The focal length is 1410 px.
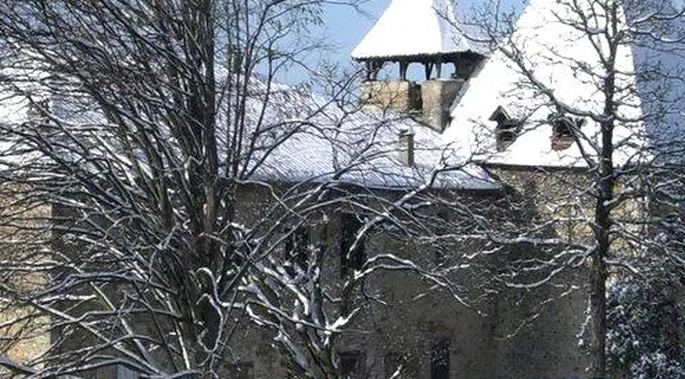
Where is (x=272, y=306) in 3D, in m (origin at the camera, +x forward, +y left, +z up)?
(21.57, 1.07, -1.78)

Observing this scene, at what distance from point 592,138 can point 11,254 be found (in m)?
11.4

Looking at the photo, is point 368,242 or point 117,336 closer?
point 117,336

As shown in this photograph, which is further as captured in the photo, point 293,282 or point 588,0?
point 588,0

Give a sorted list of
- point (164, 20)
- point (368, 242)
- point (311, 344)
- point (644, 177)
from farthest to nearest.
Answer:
point (368, 242) → point (644, 177) → point (311, 344) → point (164, 20)

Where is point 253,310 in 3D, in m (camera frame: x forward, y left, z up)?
(25.68, 1.63, -2.20)

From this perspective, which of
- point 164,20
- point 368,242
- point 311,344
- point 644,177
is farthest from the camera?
point 368,242

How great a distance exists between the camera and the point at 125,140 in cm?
2050

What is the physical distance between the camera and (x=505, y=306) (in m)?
37.6

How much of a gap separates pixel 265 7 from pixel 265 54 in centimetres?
116

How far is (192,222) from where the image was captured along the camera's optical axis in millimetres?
20730

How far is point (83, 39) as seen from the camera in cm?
1833

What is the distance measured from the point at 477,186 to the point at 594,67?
6.64m

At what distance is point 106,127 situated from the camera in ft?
68.1

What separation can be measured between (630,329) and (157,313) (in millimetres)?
14033

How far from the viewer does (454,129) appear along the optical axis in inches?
1563

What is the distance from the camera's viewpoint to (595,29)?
27.0 meters

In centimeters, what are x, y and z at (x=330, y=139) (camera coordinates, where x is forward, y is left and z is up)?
(2212, 19, 78)

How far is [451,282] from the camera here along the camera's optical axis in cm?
2532

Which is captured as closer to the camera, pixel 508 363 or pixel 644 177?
pixel 644 177

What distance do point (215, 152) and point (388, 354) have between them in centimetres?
1426

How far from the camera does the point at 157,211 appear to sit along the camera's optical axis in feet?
68.9

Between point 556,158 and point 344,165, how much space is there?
12.4 metres
